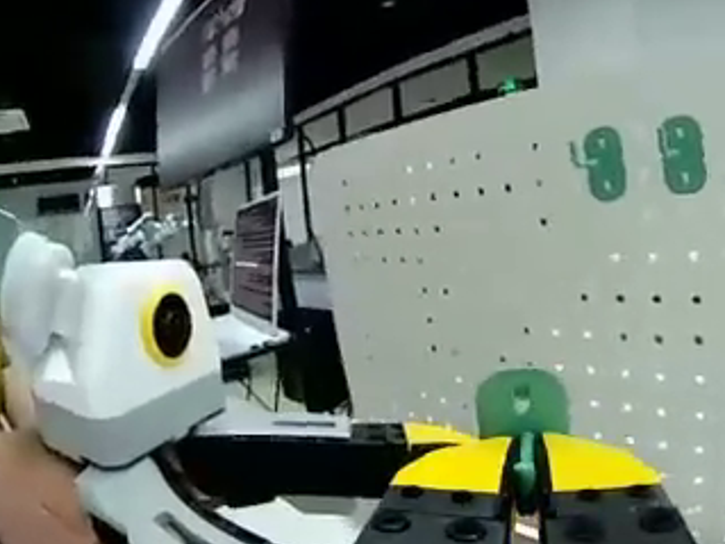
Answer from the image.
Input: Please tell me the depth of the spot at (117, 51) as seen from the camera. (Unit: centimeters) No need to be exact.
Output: I'd say 342 cm.
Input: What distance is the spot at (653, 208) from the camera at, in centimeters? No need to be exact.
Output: 24 cm or so.
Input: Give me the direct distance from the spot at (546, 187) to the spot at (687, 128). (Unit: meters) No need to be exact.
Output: Best guess: 0.10 m.
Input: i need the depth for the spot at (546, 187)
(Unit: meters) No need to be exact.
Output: The depth is 0.29 m.
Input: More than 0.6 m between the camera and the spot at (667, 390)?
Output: no
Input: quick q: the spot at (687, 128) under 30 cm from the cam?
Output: yes
